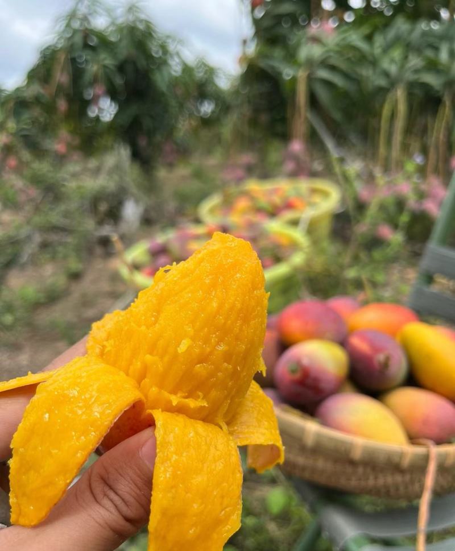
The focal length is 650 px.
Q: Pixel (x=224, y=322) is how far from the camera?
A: Roughly 482mm
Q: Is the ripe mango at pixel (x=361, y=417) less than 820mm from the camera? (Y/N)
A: Y
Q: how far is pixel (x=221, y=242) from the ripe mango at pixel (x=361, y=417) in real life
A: Roughly 251mm
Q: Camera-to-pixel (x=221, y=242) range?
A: Roughly 498mm
